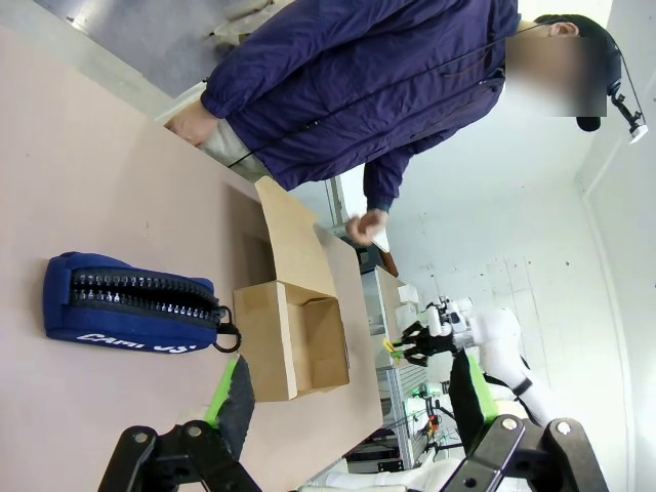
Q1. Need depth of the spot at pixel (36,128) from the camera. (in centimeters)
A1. Roughly 30.6 cm

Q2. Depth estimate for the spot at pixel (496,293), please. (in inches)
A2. Roughly 125.8 in

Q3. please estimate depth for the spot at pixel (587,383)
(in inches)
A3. Roughly 107.0 in

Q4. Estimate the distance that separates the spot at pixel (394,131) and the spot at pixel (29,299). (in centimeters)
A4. Roughly 68.6 cm

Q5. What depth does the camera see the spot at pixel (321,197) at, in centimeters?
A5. Roughly 237.2 cm

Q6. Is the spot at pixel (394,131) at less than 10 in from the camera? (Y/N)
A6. N

